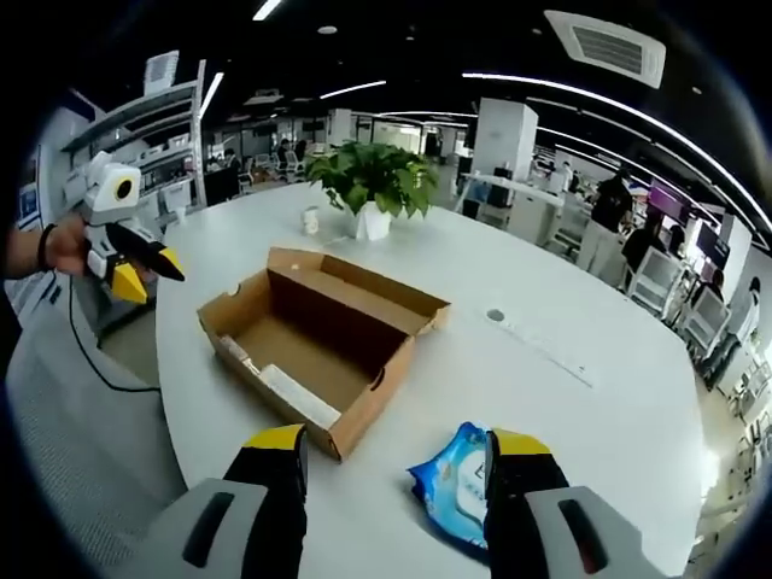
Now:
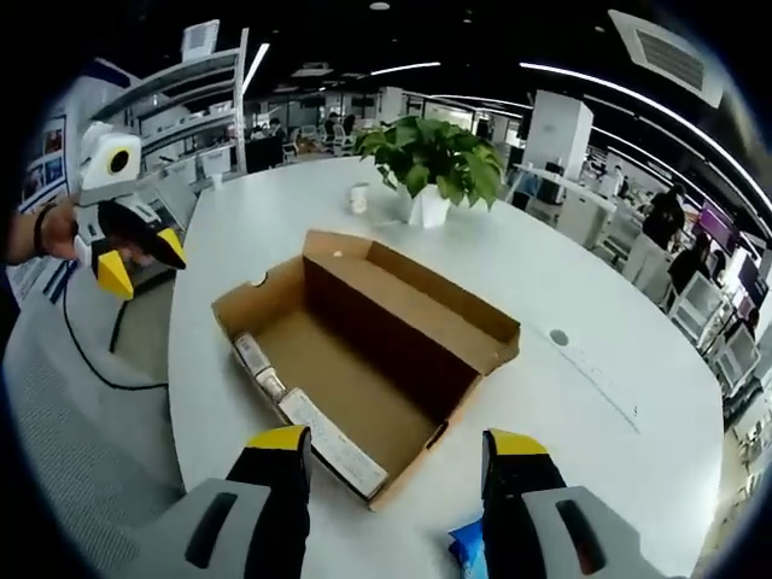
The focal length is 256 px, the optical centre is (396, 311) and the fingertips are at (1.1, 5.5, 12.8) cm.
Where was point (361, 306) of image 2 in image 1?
[319, 306]
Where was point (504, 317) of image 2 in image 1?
[433, 299]
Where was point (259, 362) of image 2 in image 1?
[241, 354]
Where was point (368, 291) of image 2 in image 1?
[321, 289]
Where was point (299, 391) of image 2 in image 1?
[273, 365]
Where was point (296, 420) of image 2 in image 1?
[273, 387]
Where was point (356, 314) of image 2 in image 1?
[313, 310]
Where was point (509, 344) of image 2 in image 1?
[435, 316]
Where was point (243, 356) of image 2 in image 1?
[228, 349]
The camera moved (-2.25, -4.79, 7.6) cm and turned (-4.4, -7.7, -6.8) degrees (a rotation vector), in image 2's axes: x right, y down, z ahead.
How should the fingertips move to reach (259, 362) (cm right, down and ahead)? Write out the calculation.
In image 1: (241, 354)
Lens distortion: large, but it mostly cancels out here
Without the rotation = (241, 354) rotated by (4.4, 7.7, 6.8) degrees = (283, 317)
Parallax in y = 317 - 362 = -45 px
Pixels from centre = 317 - 311 = 6 px
Depth = (focal length * move down - pixels from centre * move ahead) / parallax = (256 * (-4.79) - 6 * 7.6) / (-45) = (-1226.24 - 45.6) / (-45) = -1271.84 / (-45) = 28.3 cm
Right of the camera: about -17.0 cm
Down from the camera: about 6.4 cm
From the fingertips = (right, down, depth) - fingertips = (-17.0, 6.4, 28.3) - (1.1, 5.5, 12.8) = (-18.1, 0.9, 15.5) cm
Between the fingers? no
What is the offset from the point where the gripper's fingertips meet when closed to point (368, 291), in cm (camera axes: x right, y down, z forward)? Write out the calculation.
In image 1: (321, 289)
Lens distortion: small
Without the rotation = (321, 289) rotated by (4.4, 7.7, 6.8) degrees = (361, 263)
Parallax in y = 263 - 291 = -28 px
Pixels from centre = 263 - 311 = -48 px
Depth = (focal length * move down - pixels from centre * move ahead) / parallax = (256 * (-4.79) - (-48) * 7.6) / (-28) = (-1226.24 - (-364.8)) / (-28) = -861.44 / (-28) = 30.8 cm
Right of the camera = (x - centre x) * depth / focal length = (368 - 396) * 30.8 / 256 = -3.4 cm
Down from the camera = (y - centre y) * depth / focal length = (291 - 311) * 30.8 / 256 = -2.4 cm
From the fingertips = (right, down, depth) - fingertips = (-3.4, -2.4, 30.8) - (1.1, 5.5, 12.8) = (-4.5, -7.9, 18.0) cm
Between the fingers? no
